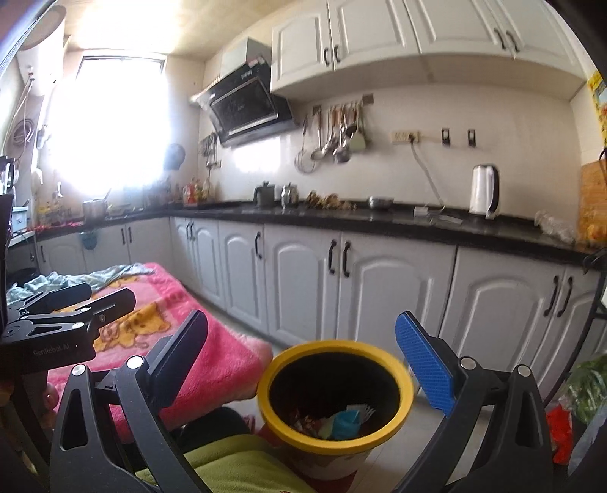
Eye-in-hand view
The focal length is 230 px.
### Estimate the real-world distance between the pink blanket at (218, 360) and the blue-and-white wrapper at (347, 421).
Around 11.3 in, point to point.

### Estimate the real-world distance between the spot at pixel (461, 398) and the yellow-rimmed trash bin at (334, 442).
Around 10.9 in, point to point.

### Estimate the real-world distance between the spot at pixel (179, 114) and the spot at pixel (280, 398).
Around 112.6 in, point to point.

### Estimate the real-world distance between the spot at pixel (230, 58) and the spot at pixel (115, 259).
Around 73.7 in, point to point.

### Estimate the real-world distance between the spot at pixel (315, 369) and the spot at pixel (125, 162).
Around 97.2 in, point to point.

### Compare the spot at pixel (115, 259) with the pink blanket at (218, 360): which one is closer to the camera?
Going with the pink blanket at (218, 360).

